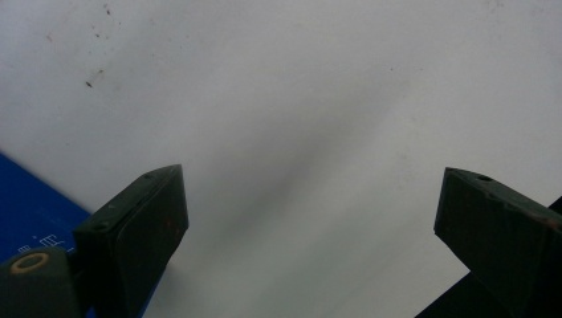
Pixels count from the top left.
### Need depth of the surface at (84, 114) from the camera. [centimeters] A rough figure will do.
14 cm.

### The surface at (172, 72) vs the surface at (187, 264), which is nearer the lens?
The surface at (172, 72).

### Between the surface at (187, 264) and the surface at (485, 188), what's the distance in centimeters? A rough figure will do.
15 cm.

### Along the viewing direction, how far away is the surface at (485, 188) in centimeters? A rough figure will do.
8 cm.

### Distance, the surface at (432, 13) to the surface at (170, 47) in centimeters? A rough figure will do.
14 cm.

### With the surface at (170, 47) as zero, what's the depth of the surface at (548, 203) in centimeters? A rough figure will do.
6 cm.

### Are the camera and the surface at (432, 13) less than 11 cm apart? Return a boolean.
False

